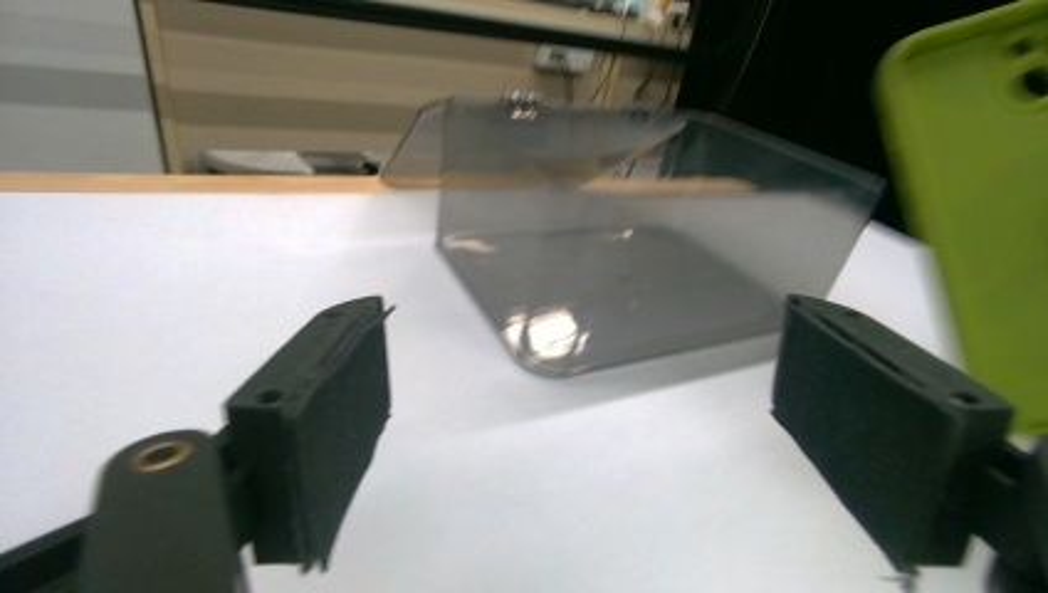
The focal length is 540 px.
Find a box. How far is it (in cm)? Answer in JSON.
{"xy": [638, 226], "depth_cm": 23.7}
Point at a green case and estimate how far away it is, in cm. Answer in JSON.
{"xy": [962, 75], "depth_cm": 20.1}
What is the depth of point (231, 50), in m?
1.184
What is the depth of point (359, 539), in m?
0.176
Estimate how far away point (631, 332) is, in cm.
27.3
